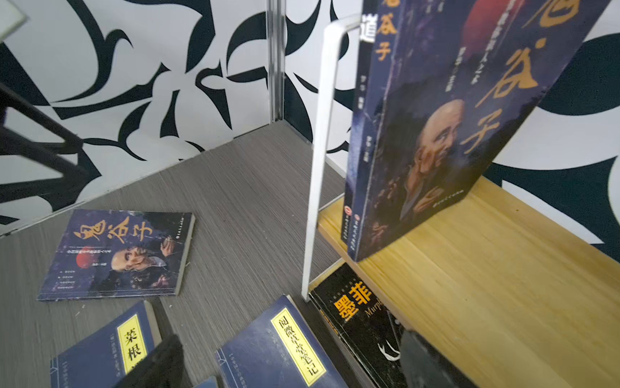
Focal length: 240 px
[request] Along the viewing direction, how far away is the spot at pixel (23, 95)? No need to be exact. Use a full sentence.
[reply] The z-distance from the camera to the spot at pixel (23, 95) is 38 centimetres.
[request] Could you check if the spot at pixel (31, 4) is closer to the camera than 20 centimetres?
[reply] No.
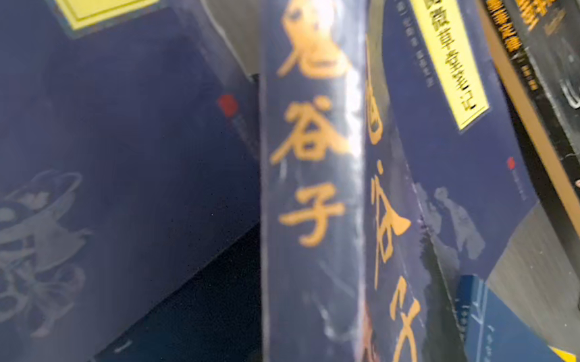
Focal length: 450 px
[request] Along the viewing direction, how far away is the spot at pixel (103, 278)? No need to be exact. Use a full sentence.
[reply] The z-distance from the camera to the spot at pixel (103, 278) is 13 centimetres.
[request] Could you check if the spot at pixel (405, 245) is closer to the camera than 7 centimetres?
[reply] No.
